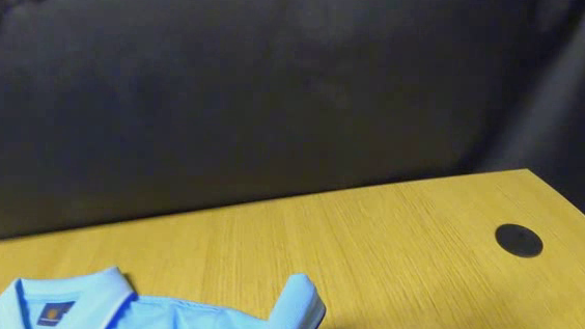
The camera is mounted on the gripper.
The point at x=169, y=295 and the point at x=356, y=127: distance? I need it in cm.
Estimated: 26.8cm.

I'd like to know the distance between the point at x=497, y=165 and the point at x=428, y=31. I need it in cm.
Roughly 25.6cm.

Let me know the depth of the point at x=158, y=202. I need it in cm.
Looks like 35.7cm.

